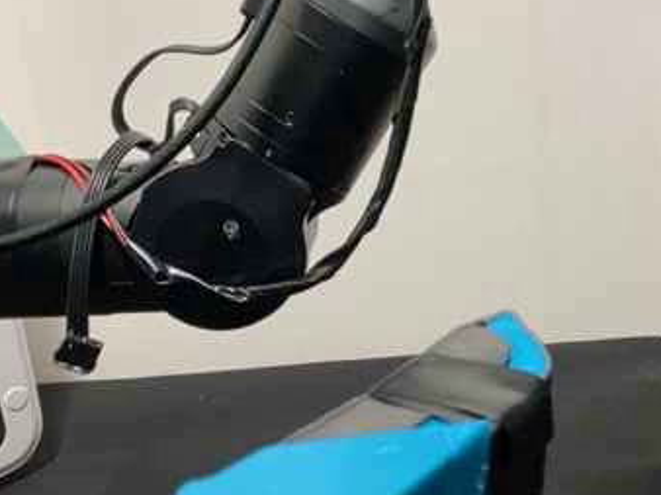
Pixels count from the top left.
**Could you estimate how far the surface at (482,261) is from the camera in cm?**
65.2

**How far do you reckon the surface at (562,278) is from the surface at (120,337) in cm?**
34.2

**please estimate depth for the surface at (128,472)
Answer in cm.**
54.1

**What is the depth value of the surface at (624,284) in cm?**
65.2

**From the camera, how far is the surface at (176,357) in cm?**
68.7

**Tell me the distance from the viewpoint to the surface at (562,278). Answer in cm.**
65.2

